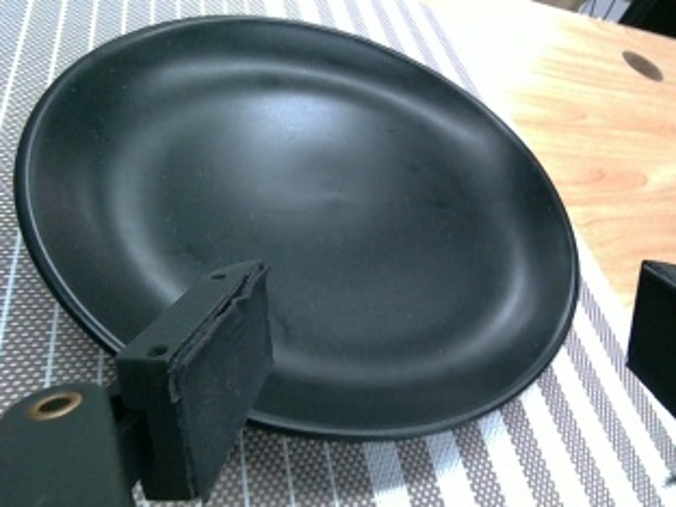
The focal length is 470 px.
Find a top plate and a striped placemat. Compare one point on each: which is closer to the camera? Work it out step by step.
Top plate: pixel (239, 139), depth ≈ 20.6 cm
Striped placemat: pixel (570, 456), depth ≈ 18.0 cm
Compare the depths: 18.0 < 20.6
Answer: striped placemat
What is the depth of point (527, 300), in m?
0.196
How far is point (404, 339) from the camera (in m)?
0.176
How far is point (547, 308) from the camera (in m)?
0.189
